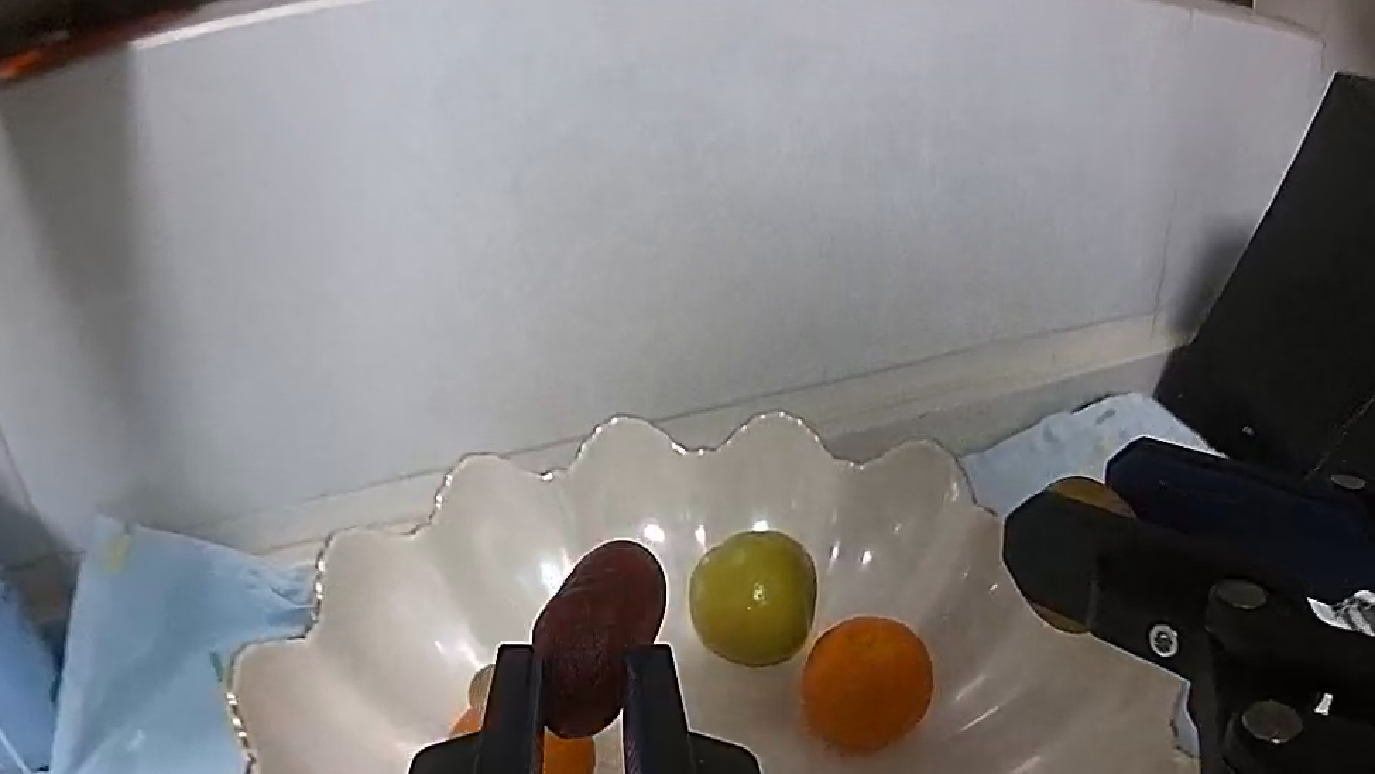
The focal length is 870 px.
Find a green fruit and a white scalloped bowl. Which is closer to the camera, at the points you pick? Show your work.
Green fruit: at (751, 595), depth ≈ 29.5 cm
White scalloped bowl: at (1042, 767), depth ≈ 23.5 cm
Comparison: 23.5 < 29.5
Closer to the camera: white scalloped bowl
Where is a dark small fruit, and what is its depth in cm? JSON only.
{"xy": [603, 613], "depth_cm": 12.5}
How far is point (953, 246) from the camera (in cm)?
37.5
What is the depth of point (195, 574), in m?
0.314
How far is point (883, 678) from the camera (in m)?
0.264
